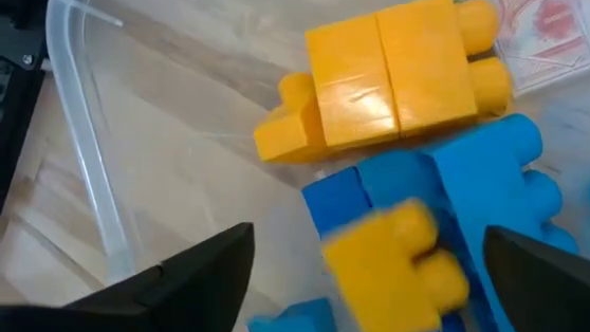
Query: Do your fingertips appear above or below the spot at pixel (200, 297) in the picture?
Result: Above.
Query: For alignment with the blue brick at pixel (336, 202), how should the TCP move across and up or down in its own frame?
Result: Left by 12 mm and down by 34 mm.
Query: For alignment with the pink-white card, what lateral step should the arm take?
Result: Right by 103 mm.
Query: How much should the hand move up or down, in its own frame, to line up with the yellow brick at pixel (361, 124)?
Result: Up by 20 mm.
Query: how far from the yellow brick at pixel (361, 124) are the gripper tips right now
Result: Roughly 79 mm.
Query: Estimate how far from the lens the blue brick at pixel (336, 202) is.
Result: Roughly 216 mm.
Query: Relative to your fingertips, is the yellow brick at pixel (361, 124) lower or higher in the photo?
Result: Higher.
